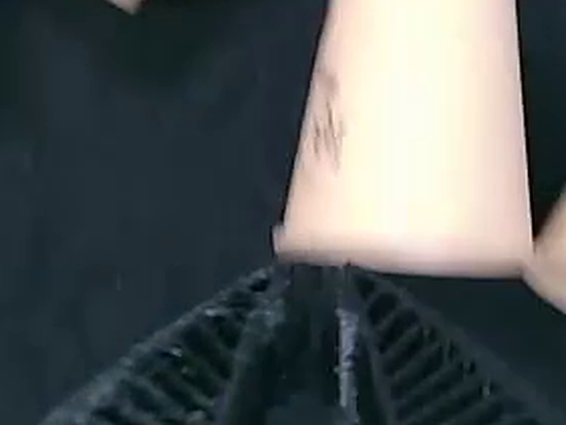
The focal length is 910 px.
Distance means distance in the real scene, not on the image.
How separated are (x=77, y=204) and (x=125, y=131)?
0.026m

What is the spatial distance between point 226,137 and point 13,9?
0.242ft

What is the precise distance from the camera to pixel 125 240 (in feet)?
0.936

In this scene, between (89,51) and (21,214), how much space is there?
0.174 feet

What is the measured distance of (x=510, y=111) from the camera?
234 mm

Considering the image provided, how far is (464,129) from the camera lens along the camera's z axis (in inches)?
8.73

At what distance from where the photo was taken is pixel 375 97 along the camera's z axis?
224 millimetres

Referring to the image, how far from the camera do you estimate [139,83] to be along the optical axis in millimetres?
284

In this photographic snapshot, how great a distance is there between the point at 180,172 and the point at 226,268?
33 mm

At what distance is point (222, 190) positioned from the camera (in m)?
0.287

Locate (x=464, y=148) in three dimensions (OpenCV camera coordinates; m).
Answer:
(0.044, -0.016, 0.221)

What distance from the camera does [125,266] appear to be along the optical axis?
286mm

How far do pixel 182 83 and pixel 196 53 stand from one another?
0.034ft

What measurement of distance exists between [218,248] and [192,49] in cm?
6.3

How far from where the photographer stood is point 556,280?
25.8 cm

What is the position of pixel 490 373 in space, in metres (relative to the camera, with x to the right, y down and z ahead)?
(0.025, 0.019, 0.108)

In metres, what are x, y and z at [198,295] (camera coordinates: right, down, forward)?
(-0.026, 0.025, 0.288)

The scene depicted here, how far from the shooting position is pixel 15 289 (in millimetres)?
283
